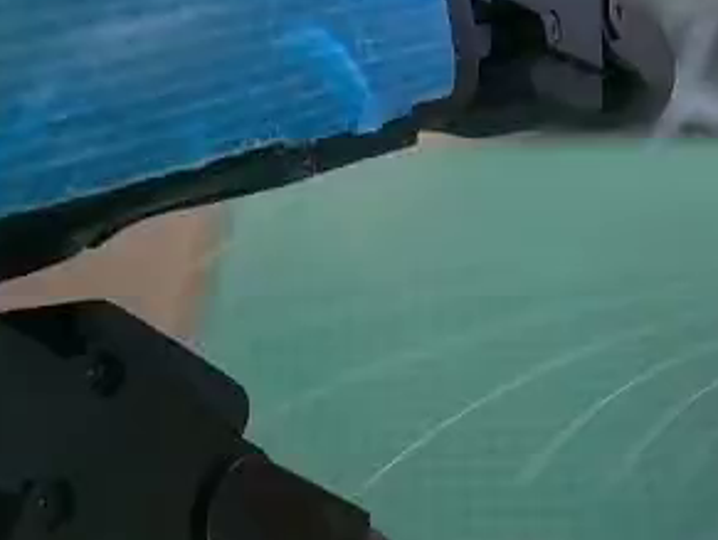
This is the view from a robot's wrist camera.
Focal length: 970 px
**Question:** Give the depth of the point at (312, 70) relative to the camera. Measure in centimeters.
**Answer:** 7.0 cm

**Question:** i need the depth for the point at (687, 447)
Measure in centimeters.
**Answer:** 35.4 cm

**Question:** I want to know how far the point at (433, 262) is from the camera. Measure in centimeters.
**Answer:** 45.1 cm

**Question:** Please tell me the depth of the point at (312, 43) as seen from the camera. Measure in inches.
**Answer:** 2.8 in

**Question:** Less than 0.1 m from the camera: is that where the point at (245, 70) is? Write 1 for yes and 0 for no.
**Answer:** 1

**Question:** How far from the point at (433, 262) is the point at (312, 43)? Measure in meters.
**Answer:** 0.383 m

